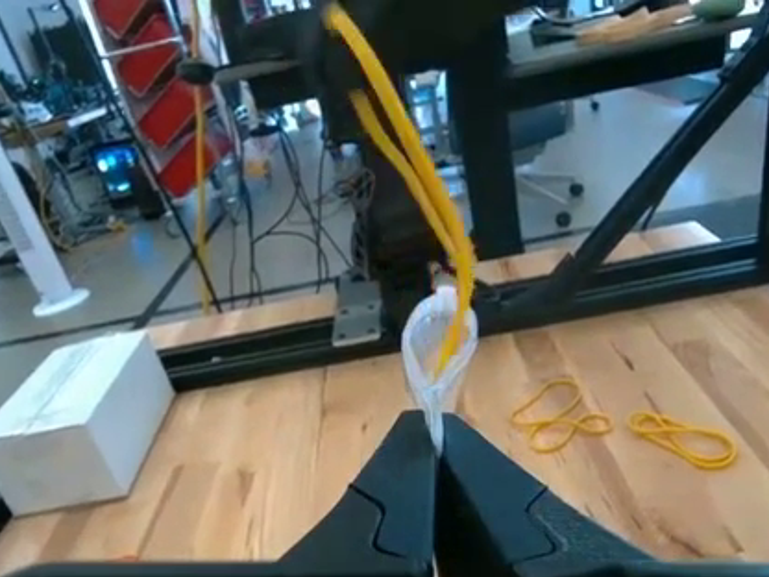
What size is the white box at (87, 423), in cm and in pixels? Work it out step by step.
Physical span: about 18.0 cm
Edge pixels: (10, 507), (154, 351)
Span in pixels = sqrt((154 - 10)^2 + (507 - 351)^2) = 212 px
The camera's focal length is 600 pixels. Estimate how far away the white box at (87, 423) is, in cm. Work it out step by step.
Depth = focal length * physical span / span in pixels = 600 * 18.0 / 212 = 50.9 cm
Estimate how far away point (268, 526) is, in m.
0.434
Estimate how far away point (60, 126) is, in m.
3.714
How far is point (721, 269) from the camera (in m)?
0.579
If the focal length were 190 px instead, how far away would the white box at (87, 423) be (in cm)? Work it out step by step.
Depth = focal length * physical span / span in pixels = 190 * 18.0 / 212 = 16.1 cm
